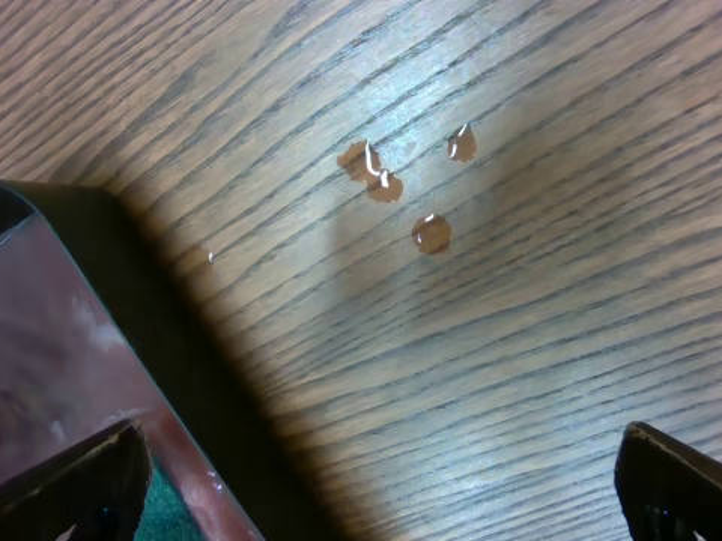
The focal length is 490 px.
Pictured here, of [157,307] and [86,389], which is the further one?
[86,389]

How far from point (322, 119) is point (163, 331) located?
93mm

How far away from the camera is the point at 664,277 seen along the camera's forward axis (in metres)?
0.15

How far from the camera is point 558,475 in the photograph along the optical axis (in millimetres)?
182

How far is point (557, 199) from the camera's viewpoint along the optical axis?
154 mm

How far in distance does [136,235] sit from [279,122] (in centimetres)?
7.1

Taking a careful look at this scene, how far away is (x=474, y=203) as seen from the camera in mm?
160

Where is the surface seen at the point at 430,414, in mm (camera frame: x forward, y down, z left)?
(186, 55, -27)

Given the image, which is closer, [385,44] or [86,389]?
[385,44]

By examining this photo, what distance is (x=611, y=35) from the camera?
139 mm

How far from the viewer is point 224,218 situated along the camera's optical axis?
0.18 meters

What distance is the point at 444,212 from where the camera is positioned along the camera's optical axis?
0.16 m

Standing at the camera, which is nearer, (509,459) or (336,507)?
(509,459)

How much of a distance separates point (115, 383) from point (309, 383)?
8.3cm

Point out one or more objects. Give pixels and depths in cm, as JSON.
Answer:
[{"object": "counter", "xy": [626, 301], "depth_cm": 15.9}]

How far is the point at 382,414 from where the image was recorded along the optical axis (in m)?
0.19

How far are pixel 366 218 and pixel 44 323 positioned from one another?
14.2 centimetres

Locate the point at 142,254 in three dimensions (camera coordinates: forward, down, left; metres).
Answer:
(0.184, -0.006, 0.081)
